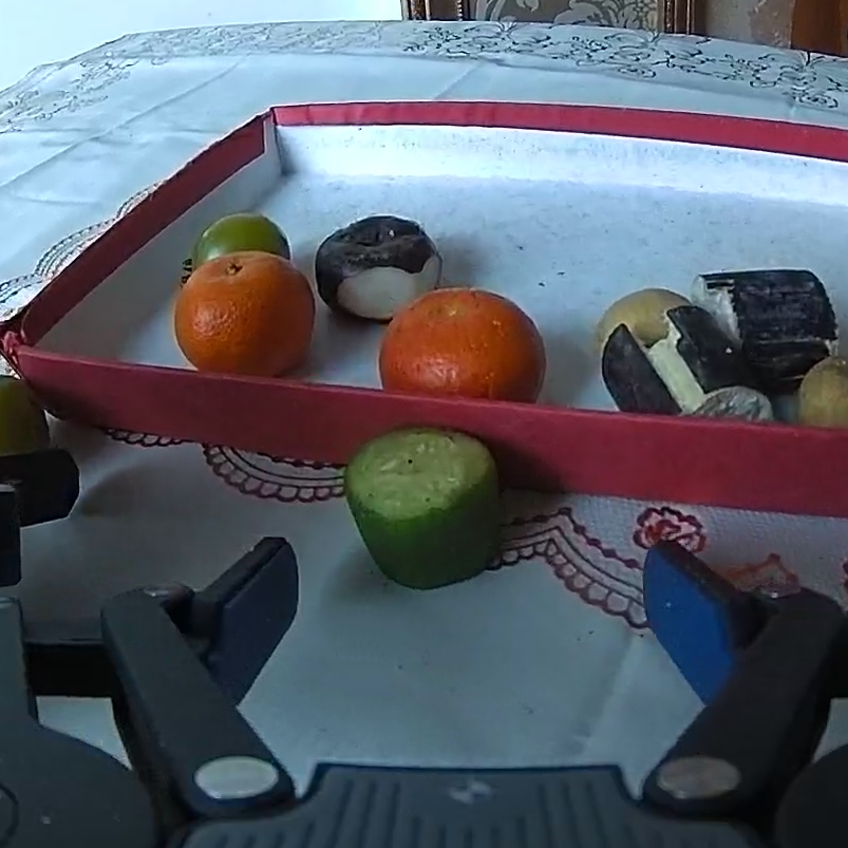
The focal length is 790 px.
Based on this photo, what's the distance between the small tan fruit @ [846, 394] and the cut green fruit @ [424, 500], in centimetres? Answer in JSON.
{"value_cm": 10.7}

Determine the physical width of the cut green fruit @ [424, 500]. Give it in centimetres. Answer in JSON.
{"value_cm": 3.1}

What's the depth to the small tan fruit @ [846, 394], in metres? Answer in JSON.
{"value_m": 0.180}

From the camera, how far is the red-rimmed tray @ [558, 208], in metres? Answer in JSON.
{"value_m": 0.317}

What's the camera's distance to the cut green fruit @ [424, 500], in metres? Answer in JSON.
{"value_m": 0.160}

